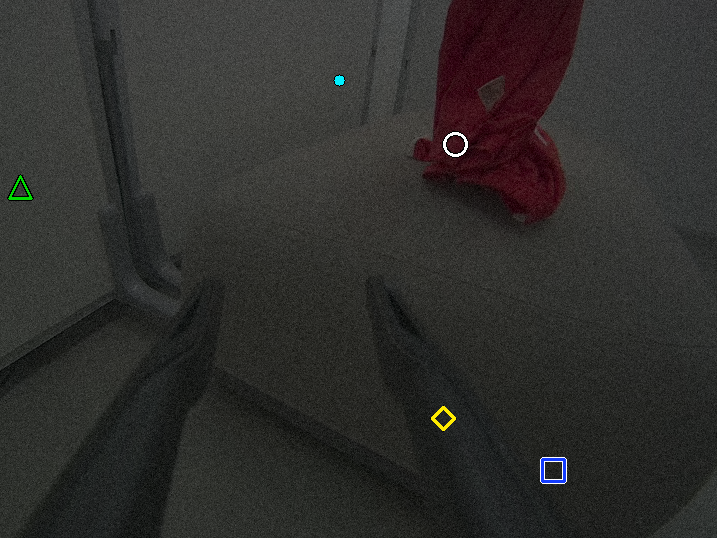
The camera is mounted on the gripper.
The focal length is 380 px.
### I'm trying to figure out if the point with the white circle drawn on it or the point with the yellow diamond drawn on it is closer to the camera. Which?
That's the point with the yellow diamond drawn on it.

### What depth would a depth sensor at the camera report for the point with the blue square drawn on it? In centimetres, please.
Its depth is about 33.5 cm.

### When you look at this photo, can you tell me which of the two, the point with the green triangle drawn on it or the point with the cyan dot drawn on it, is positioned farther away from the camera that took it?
the point with the cyan dot drawn on it

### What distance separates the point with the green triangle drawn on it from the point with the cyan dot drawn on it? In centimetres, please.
approx 104.4 cm

